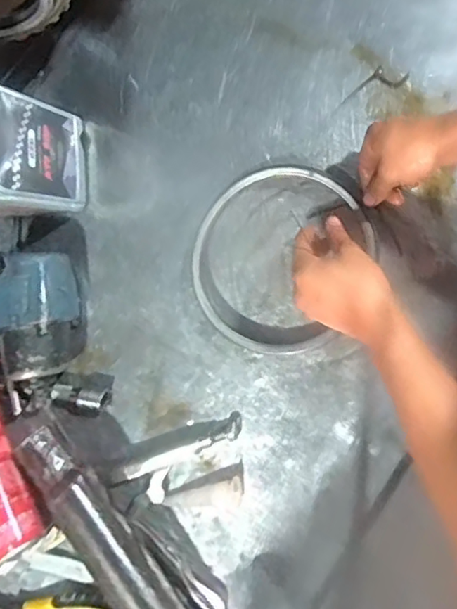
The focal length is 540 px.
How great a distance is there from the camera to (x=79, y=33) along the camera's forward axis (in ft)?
2.130

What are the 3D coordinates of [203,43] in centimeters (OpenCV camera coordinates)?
(-3.4, -31.2, 61.3)

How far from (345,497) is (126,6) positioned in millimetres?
603

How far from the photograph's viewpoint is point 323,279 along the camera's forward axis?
49.8 centimetres

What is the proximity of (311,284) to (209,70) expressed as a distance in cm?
29.7

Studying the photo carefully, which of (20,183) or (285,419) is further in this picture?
(285,419)

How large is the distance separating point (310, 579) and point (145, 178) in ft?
1.466

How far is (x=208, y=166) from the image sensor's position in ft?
2.074

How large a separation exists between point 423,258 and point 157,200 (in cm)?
31.3

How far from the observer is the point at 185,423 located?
0.654 m

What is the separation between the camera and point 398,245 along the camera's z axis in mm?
567

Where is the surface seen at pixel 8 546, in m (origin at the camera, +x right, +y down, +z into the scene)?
(-0.186, 0.199, 0.615)

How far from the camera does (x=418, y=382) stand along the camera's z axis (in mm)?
445

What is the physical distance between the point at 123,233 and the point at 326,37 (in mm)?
332

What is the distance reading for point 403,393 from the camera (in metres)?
0.447

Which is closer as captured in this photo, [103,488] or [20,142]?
[20,142]

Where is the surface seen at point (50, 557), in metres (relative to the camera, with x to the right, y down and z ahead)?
(-0.163, 0.230, 0.671)

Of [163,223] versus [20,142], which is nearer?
[20,142]

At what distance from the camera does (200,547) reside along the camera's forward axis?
2.118ft

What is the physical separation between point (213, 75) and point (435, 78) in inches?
10.42

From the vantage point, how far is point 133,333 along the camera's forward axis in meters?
0.662
